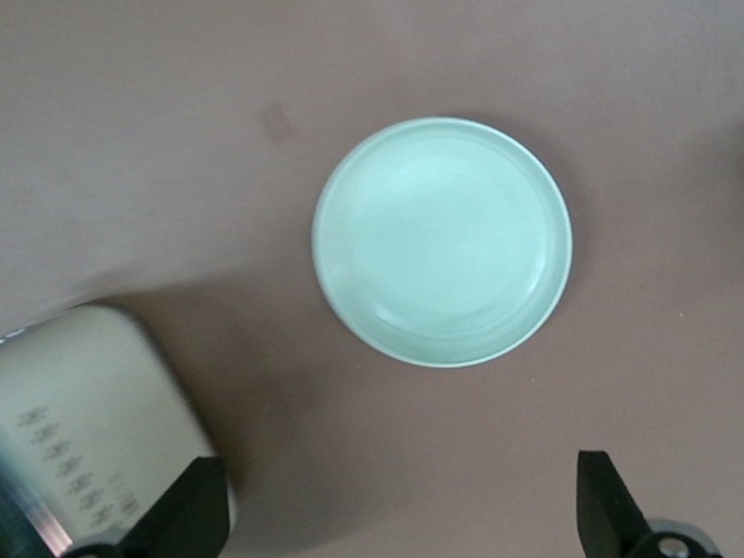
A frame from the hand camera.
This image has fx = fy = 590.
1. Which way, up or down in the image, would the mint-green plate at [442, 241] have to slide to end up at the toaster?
down
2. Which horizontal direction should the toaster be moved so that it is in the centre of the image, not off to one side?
right
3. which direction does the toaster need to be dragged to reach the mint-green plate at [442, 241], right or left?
right
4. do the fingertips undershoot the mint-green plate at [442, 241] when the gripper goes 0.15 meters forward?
Yes
